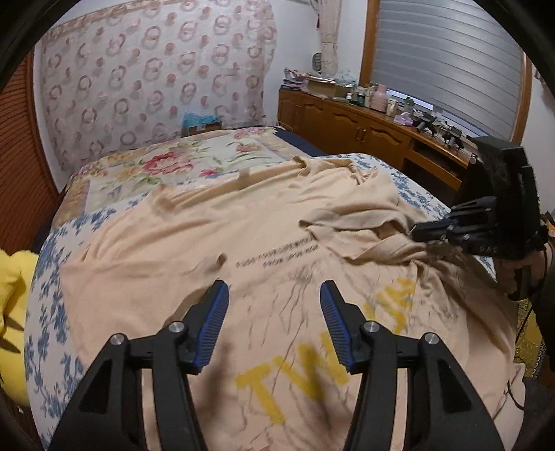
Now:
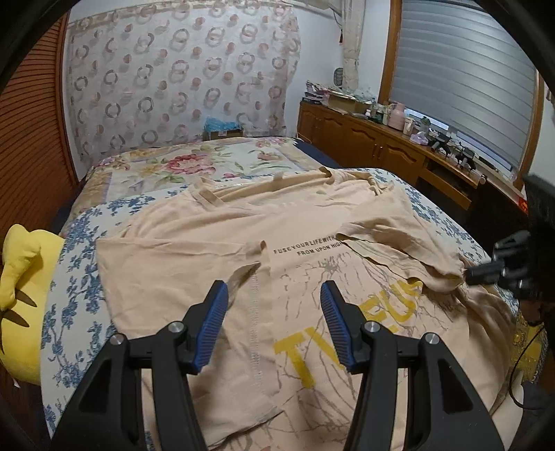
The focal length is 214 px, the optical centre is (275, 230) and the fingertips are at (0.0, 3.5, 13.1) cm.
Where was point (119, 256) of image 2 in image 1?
[80, 283]
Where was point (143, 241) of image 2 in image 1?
[100, 265]
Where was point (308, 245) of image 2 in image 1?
[277, 253]
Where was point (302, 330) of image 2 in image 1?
[269, 360]
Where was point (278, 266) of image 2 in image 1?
[241, 283]
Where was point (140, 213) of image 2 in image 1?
[100, 230]
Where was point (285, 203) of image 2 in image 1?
[252, 204]
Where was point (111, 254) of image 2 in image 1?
[72, 281]
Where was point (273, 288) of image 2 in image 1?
[234, 310]
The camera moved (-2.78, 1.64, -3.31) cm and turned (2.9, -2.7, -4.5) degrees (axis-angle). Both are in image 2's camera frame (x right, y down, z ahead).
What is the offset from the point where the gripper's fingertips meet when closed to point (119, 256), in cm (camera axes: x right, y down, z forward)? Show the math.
Same point in image 1: (80, 283)
Lens distortion: too large to triangulate
Depth by eye ≈ 17.6 cm
Right of the camera ≈ -16.1 cm
Down from the camera ≈ 2.7 cm
Offset = (right, down, depth) - fingertips = (-16.1, 2.7, 17.6) - (0.0, 3.5, 13.1) = (-16.1, -0.8, 4.5) cm
Would the fingertips close on that exact spot? no
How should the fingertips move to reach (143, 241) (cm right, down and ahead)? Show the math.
Same point in image 1: (100, 265)
Lens distortion: too large to triangulate
Depth by eye ≈ 19.6 cm
Right of the camera ≈ -14.0 cm
Down from the camera ≈ 1.2 cm
Offset = (right, down, depth) - fingertips = (-14.0, 1.2, 19.6) - (0.0, 3.5, 13.1) = (-14.0, -2.3, 6.5) cm
Would the fingertips close on that exact spot? no
